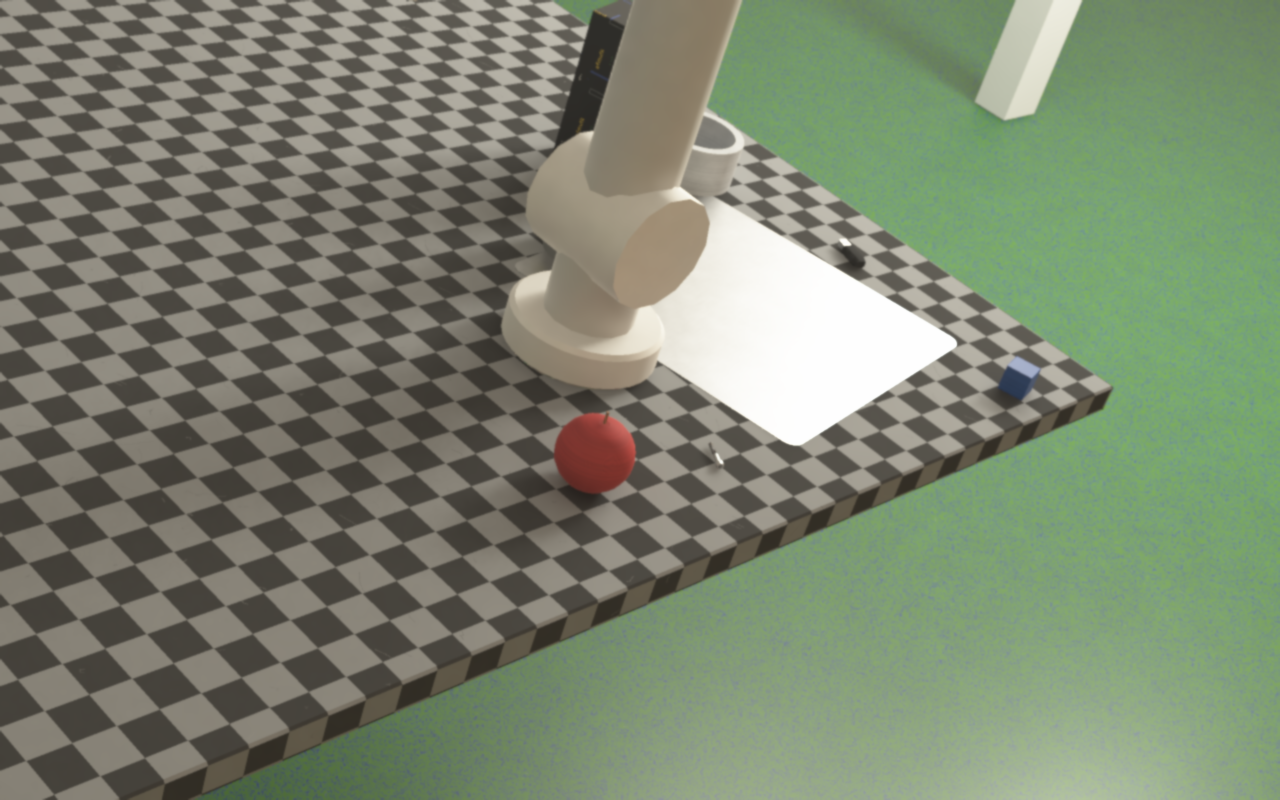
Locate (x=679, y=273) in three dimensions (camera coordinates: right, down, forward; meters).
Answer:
(0.032, -0.102, 1.640)

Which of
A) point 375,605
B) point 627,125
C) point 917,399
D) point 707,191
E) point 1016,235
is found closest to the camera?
point 375,605

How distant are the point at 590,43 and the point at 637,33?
38.7cm

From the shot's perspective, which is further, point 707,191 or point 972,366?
point 707,191

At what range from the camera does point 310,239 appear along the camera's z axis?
1726mm

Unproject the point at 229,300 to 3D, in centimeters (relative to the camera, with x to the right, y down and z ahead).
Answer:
(-32.6, -7.9, 161.4)

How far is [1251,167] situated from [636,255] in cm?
304.9

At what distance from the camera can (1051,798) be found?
2.412m

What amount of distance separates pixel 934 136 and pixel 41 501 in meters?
2.860

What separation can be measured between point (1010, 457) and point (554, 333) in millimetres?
1539

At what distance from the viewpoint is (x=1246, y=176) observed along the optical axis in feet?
13.988

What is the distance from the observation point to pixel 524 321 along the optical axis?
5.399 ft

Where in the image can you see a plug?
(851,253)

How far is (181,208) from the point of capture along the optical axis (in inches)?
67.30

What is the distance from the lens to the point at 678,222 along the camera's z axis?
159.8 centimetres

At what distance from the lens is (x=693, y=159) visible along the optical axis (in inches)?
77.73

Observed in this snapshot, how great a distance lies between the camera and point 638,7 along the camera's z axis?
5.000 ft

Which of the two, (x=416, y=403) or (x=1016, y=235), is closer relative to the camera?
(x=416, y=403)
